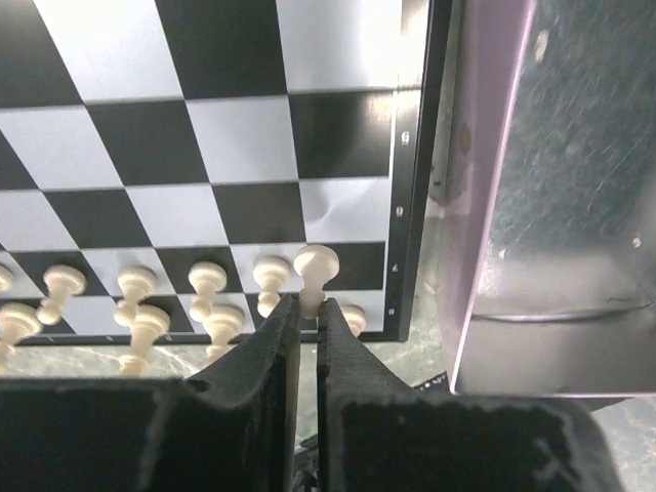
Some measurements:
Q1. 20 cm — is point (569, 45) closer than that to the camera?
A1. Yes

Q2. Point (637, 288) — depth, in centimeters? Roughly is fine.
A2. About 21 cm

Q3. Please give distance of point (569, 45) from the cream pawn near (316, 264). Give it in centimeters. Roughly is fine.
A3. About 10 cm

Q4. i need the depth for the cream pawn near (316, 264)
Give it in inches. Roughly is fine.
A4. About 6 in

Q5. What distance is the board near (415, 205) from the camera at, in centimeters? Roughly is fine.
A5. About 16 cm

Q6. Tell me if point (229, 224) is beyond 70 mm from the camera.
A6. Yes

